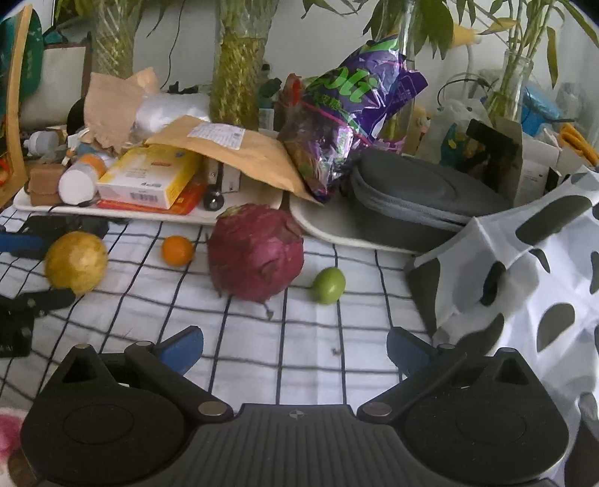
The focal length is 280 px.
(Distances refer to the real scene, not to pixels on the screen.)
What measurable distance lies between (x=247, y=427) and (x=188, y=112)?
400 mm

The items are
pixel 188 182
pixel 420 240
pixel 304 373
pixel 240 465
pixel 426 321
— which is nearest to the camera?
pixel 240 465

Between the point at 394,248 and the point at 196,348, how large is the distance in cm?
22.1

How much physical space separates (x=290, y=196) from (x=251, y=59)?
203 mm

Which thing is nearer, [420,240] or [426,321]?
[426,321]

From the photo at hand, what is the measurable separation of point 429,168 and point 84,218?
0.417 m

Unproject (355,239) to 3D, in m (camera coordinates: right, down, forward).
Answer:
(0.059, -0.021, 0.277)

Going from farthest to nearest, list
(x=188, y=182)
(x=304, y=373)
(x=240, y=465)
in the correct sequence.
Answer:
(x=188, y=182)
(x=304, y=373)
(x=240, y=465)

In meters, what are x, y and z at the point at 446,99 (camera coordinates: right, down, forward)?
(0.487, -0.520, 0.700)

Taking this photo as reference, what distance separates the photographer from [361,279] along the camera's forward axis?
0.262 m

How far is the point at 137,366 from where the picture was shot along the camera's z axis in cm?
7.1

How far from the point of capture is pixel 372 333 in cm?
21.9

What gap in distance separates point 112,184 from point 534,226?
0.447m

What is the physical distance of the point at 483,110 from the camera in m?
0.358

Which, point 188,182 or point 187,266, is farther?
point 188,182

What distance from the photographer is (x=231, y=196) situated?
0.328 m

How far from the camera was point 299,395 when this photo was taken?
0.572 ft

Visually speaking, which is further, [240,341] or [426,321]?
[426,321]

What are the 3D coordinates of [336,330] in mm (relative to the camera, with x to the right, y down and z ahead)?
(33, 55, 218)

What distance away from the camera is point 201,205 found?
1.009ft

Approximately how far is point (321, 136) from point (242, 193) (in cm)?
11.8

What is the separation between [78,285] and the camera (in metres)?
0.180

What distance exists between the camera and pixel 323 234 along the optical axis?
0.280m
